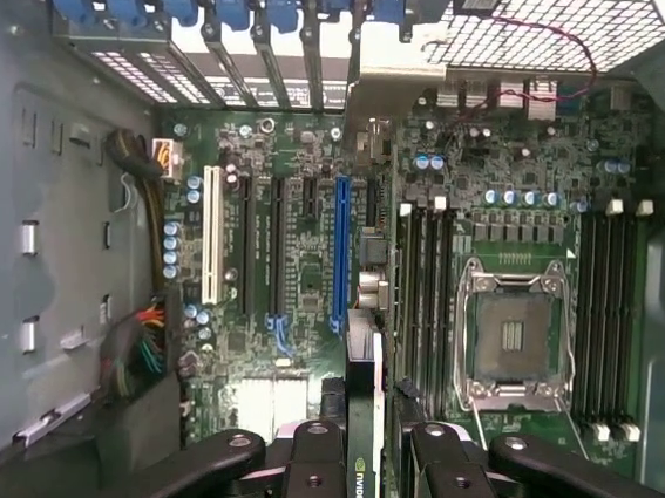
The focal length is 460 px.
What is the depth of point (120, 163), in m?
0.235
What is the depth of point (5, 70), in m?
0.163
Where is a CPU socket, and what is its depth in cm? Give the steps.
Position in the image: (510, 333)
Endpoints: (513, 273), (513, 404)
Apparent size = 404 - 273 = 131 px
Physical size ≈ 8.6 cm
Distance = focal length × physical size / apparent size = 460 × 8.6 / 131 = 30.2 cm
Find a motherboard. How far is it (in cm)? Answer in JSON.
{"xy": [302, 268], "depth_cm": 30.2}
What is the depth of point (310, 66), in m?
0.218
